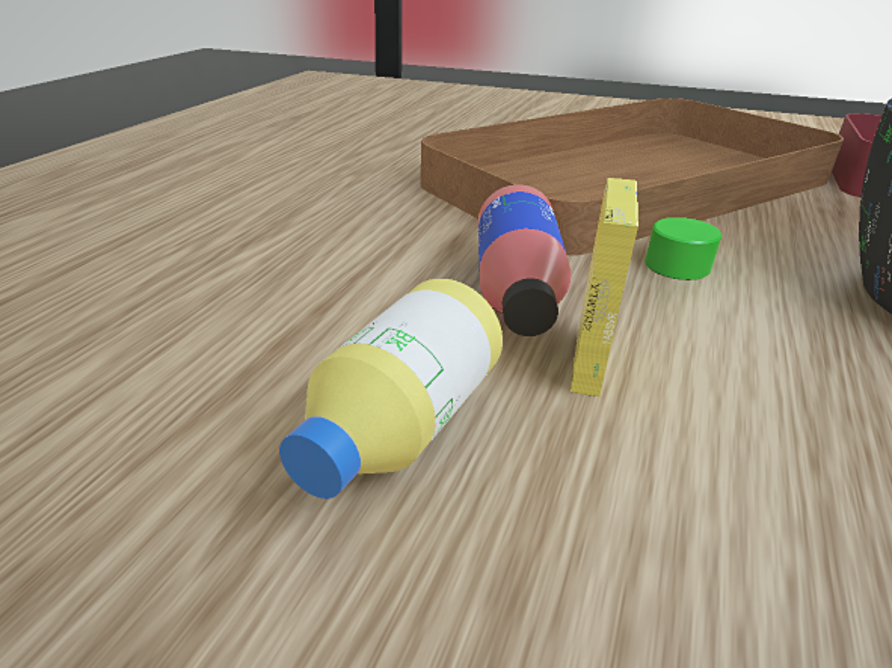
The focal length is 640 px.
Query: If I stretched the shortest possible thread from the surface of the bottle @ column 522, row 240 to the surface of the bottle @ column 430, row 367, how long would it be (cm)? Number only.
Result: 3.6
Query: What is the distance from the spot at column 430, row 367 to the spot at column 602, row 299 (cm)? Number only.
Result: 9.6
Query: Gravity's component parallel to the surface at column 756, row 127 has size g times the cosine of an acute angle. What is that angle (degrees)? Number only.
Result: 0
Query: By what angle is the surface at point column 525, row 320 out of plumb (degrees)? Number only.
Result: 0
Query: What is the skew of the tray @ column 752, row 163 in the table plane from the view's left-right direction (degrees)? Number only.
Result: 35
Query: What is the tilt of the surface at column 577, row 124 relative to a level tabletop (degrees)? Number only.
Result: 90
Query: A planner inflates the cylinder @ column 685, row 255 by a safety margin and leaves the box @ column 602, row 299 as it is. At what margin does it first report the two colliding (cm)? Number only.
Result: 10.3
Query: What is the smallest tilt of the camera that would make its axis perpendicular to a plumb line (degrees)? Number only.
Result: 31
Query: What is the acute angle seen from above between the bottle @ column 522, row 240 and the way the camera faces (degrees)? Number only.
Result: 0
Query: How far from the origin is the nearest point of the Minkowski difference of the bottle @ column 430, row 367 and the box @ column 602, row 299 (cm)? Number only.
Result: 3.8
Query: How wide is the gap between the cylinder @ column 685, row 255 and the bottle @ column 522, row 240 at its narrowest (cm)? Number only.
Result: 6.9
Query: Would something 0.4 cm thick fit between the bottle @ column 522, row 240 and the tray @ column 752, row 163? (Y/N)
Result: Y
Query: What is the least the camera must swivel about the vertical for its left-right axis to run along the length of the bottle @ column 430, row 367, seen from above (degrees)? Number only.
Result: 63
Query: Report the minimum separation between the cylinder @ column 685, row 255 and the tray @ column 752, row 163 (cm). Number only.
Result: 2.7
